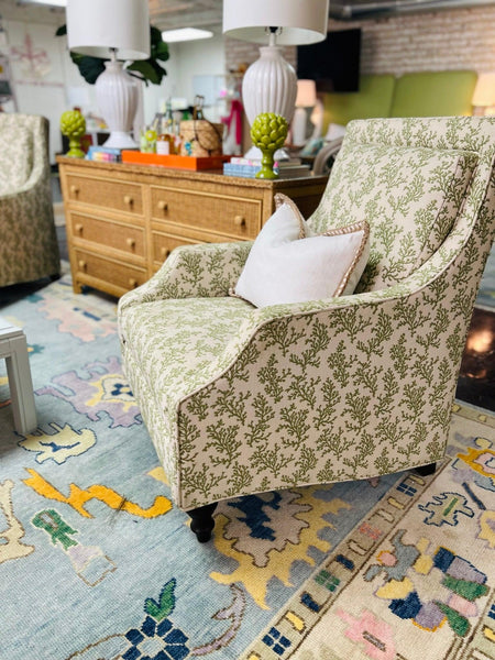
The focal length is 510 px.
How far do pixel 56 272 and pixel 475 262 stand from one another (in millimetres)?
2831

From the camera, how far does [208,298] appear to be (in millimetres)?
1731

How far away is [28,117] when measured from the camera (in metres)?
3.16

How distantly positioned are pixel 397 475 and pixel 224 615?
2.38 feet

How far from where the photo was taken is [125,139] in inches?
112

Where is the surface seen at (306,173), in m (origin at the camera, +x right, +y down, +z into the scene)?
(0.25, -0.67, 2.18)

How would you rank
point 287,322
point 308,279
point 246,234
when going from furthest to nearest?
point 246,234
point 308,279
point 287,322

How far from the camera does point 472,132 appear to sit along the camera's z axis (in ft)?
4.53

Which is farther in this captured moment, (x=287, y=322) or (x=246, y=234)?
(x=246, y=234)

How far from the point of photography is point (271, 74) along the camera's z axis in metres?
2.10

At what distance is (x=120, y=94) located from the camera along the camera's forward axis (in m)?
2.72

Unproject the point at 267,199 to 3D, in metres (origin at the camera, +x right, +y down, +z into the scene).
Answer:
(0.08, -0.50, 1.96)

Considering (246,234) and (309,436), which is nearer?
(309,436)

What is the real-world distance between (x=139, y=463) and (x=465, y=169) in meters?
1.29

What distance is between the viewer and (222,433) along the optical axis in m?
1.17

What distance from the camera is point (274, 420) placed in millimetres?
1209

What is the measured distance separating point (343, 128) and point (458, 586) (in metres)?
6.34

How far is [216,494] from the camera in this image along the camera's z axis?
1234 mm

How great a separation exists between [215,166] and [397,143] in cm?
100

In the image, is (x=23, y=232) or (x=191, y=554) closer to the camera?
(x=191, y=554)

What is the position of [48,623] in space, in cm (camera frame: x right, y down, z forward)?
(-43, 64, 110)

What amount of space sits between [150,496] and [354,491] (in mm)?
611

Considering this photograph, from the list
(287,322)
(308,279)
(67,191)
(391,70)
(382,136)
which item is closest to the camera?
(287,322)
